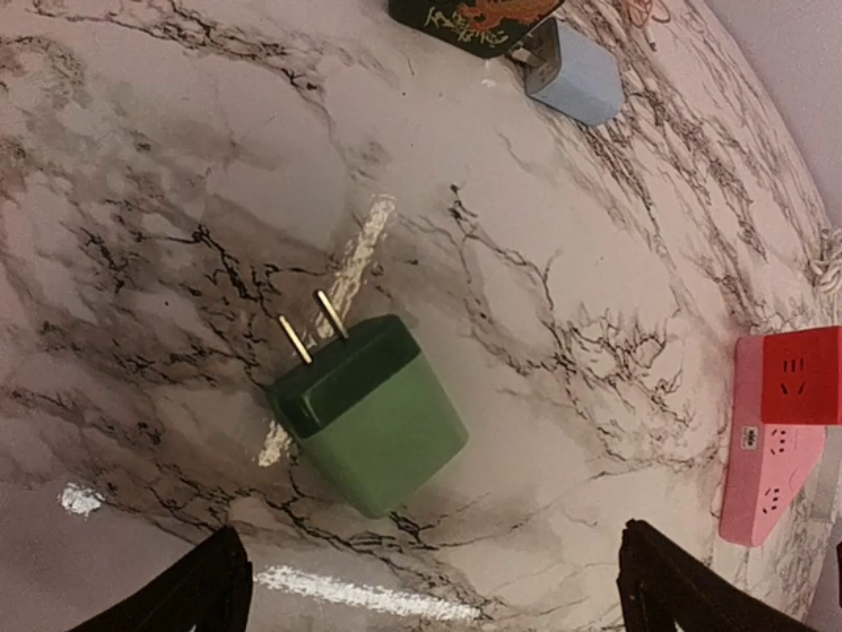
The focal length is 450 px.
Reading the scene left to right like a line of text, which comes first, the plug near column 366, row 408 or the red cube socket?
1. the plug
2. the red cube socket
Answer: 1.
Moving leftward in the image from the plug, is the gripper heading away from or toward the pink socket block near column 772, row 457?
1. toward
2. away from
Answer: 2.
Considering only the pink socket block near column 772, row 457 and the plug, is the pink socket block near column 772, row 457 in the foreground or the background?
1. the foreground
2. the background
Answer: 2.
If the gripper moves left in the camera's view, relative to the pink socket block near column 772, row 457 is it heading away from it or toward it?
1. away from it
2. toward it
Answer: 1.
Were the red cube socket dragged directly away from the gripper, would it drift left or right in this view?
1. right
2. left
Answer: 1.
Is it correct to say that the plug sits farther from the camera than the red cube socket?
1. yes
2. no
Answer: 2.
